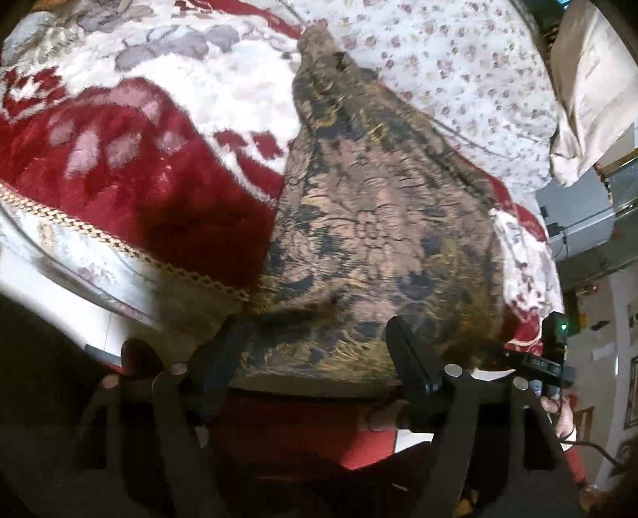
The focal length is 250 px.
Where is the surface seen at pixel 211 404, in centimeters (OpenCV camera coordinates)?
(-3.4, 4.7, 6.5)

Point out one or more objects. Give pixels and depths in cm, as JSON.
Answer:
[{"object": "red-and-white blanket", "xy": [126, 164], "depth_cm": 10.1}, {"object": "brown-and-gold patterned garment", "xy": [384, 221], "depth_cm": 19.5}]

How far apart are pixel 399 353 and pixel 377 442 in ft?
2.35

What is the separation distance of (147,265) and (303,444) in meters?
0.56

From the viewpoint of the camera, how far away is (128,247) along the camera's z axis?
0.395 feet

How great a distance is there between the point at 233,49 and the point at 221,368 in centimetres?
25.9

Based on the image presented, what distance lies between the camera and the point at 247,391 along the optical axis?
0.47m

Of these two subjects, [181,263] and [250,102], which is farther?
[250,102]

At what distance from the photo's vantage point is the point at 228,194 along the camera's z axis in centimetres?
13.7

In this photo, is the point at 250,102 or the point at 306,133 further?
the point at 306,133

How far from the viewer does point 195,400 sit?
60 millimetres

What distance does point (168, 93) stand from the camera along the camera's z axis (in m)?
0.11

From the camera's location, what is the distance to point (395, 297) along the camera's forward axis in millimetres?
199

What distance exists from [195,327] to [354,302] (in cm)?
12.2

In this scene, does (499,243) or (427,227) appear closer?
(427,227)

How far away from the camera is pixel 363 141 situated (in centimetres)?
19.2

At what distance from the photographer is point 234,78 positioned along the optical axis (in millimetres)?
157

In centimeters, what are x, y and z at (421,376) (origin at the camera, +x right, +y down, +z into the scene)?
(3.5, 4.0, 7.4)
